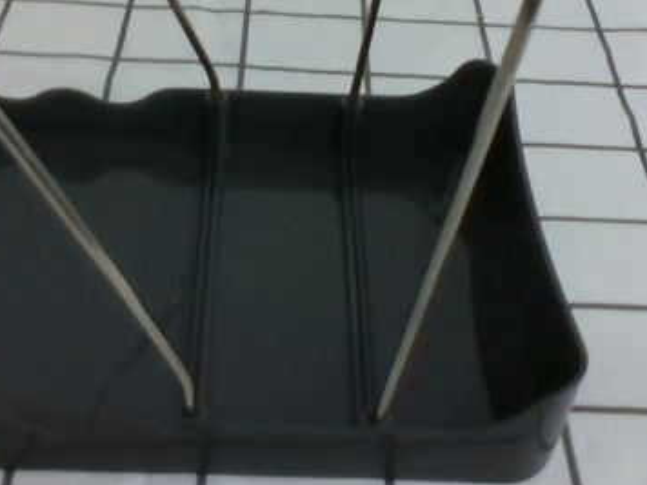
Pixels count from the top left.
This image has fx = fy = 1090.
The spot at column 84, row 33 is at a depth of 0.527 m.
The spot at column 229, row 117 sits 0.447 m from the camera.
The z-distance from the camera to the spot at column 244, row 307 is 0.397 m.
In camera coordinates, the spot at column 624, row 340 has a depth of 0.401 m.
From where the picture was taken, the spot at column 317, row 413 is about 0.366 m away.
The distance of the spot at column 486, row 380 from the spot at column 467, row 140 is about 0.117 m.
